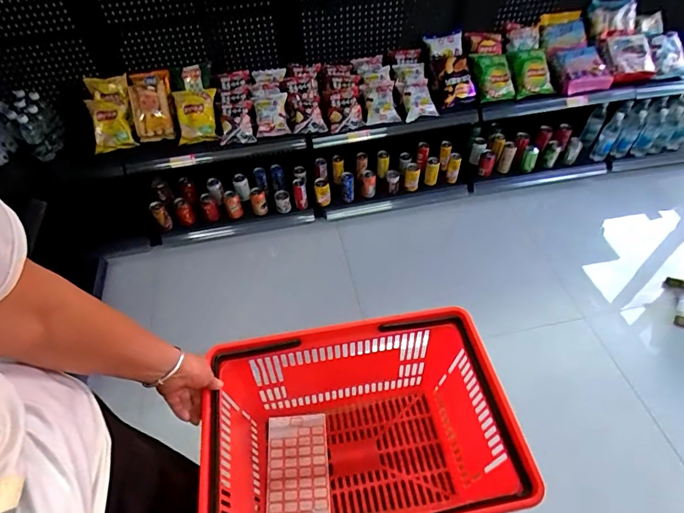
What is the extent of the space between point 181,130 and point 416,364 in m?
1.218

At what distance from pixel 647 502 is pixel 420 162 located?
4.233 ft

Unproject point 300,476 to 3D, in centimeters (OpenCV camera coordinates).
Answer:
(-8.2, 42.6, 79.9)

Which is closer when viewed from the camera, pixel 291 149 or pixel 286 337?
pixel 286 337

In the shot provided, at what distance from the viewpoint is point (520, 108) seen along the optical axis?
1.525 metres

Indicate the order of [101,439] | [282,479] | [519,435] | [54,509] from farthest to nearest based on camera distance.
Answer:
[282,479]
[519,435]
[101,439]
[54,509]

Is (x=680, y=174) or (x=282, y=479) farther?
(x=680, y=174)

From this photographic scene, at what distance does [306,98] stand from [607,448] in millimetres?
1513

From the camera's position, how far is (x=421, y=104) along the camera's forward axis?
1.507 metres

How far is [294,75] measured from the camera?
1.600 meters

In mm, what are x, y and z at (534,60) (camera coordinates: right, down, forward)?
(717, -731, 1556)

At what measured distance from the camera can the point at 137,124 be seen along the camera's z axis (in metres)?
1.535

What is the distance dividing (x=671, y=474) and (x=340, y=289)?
125.4 cm

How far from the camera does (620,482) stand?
116.1 centimetres

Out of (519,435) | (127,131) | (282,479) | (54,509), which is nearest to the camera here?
(54,509)

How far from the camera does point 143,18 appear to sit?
1.427m

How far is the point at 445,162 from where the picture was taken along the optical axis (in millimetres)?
1728

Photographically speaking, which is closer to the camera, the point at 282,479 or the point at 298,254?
the point at 282,479

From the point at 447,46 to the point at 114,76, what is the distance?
48.38 inches

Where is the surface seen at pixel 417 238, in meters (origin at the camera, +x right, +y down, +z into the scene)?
(0.328, -0.078, 1.813)

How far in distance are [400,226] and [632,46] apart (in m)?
1.093

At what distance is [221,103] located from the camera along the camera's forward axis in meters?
1.531

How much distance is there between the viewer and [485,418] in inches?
26.92
